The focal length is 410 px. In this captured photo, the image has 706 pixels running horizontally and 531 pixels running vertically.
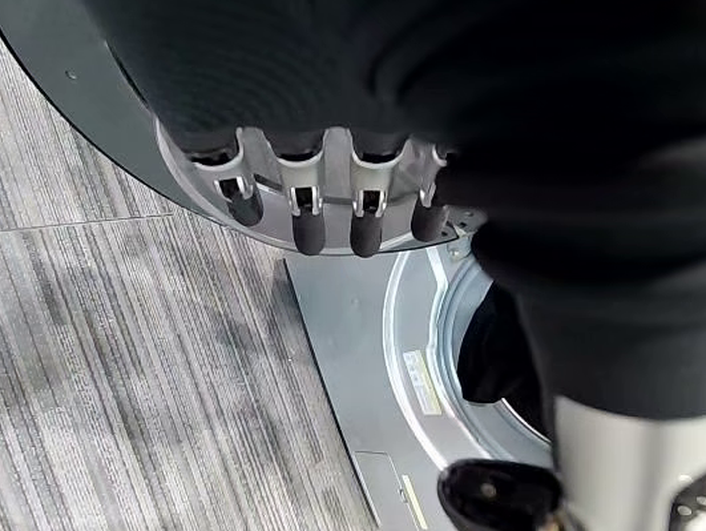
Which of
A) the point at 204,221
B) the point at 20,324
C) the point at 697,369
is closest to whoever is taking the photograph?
the point at 697,369

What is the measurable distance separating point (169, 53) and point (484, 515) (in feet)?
0.378

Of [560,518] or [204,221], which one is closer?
[560,518]

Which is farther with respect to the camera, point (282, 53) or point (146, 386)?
point (146, 386)

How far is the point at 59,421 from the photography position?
478 millimetres

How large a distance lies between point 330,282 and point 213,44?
56.7 cm

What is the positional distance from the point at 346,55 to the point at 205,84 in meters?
0.027

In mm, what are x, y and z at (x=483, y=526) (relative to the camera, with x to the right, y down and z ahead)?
(32, 63, 96)

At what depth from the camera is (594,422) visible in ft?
0.237

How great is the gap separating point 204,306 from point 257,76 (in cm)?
59.9

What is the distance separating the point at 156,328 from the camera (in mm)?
578

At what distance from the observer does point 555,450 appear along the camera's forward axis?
0.087 metres

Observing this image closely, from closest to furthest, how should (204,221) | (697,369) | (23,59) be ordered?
(697,369) → (23,59) → (204,221)

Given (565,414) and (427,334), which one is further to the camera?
(427,334)

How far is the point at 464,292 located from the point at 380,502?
0.385 m

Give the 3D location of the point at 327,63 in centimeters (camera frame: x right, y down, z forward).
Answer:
(-0.4, -3.2, 7.0)

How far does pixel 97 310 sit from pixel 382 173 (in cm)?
54.0

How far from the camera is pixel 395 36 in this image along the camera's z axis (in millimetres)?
61

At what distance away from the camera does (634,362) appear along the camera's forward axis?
63 millimetres

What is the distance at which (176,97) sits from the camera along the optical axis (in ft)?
0.263

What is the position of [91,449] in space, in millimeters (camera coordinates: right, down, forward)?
(-316, 222, 489)

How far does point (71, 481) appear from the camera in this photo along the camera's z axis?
18.38 inches

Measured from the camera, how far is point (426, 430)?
21.97 inches
